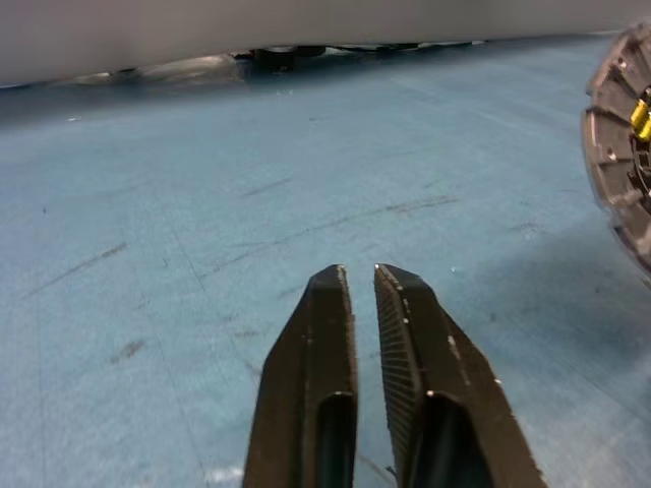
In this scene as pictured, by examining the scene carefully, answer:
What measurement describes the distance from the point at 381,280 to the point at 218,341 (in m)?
0.092

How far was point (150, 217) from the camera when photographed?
229 mm

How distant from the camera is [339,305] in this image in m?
0.078

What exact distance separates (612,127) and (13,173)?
1.128 feet

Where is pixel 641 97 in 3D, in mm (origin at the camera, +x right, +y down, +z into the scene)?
(107, -51, 133)

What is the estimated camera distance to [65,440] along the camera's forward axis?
12.6 cm

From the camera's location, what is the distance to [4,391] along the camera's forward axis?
0.140m

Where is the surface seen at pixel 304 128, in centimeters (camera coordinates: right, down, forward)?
(-1.7, -9.8, 33.2)

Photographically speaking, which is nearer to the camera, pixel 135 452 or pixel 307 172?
pixel 135 452

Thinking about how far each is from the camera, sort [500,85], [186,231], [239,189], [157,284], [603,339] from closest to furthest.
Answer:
[603,339], [157,284], [186,231], [239,189], [500,85]

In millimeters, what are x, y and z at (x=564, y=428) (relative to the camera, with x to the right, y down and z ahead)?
(76, 58, 127)

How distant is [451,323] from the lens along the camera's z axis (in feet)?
0.247

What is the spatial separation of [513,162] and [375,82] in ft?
0.696

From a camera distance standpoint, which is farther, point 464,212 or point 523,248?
point 464,212

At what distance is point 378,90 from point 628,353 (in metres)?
0.340

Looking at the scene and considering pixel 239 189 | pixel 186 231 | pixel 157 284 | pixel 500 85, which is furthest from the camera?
pixel 500 85

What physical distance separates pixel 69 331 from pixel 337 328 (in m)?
0.140

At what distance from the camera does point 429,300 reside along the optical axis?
0.080 m

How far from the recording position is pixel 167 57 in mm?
431

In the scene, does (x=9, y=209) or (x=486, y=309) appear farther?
(x=9, y=209)

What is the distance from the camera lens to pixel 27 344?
157 mm

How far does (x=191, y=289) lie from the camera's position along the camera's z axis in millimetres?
181

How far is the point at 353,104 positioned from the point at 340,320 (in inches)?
13.48
